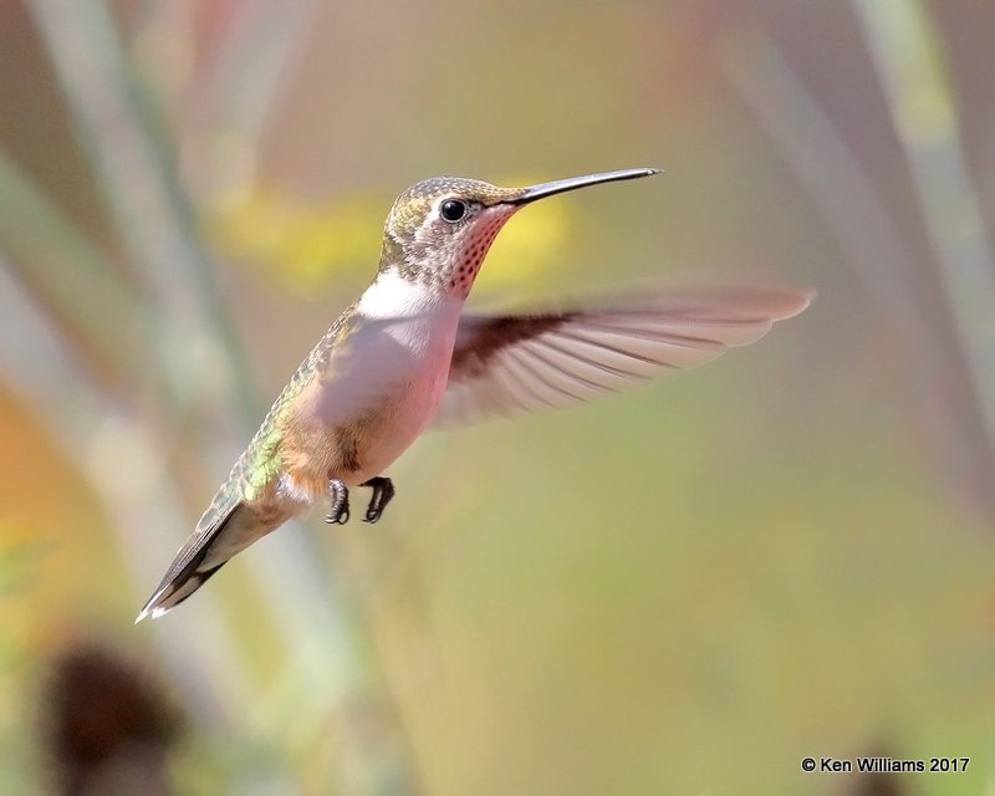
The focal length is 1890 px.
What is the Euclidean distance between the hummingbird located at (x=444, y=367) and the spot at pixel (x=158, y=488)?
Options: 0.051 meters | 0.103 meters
0.103 meters
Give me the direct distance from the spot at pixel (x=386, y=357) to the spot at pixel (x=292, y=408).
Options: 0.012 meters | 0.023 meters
0.023 meters
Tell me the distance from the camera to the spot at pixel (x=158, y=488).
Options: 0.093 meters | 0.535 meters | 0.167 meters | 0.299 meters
0.299 meters
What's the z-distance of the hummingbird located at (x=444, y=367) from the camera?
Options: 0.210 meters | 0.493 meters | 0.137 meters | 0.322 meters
0.210 meters
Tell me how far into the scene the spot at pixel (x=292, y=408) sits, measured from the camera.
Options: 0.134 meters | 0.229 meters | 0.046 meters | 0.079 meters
0.229 meters
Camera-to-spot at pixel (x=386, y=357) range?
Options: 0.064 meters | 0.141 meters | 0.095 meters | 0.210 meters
0.210 meters
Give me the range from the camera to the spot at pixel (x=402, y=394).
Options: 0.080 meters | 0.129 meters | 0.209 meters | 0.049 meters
0.209 meters
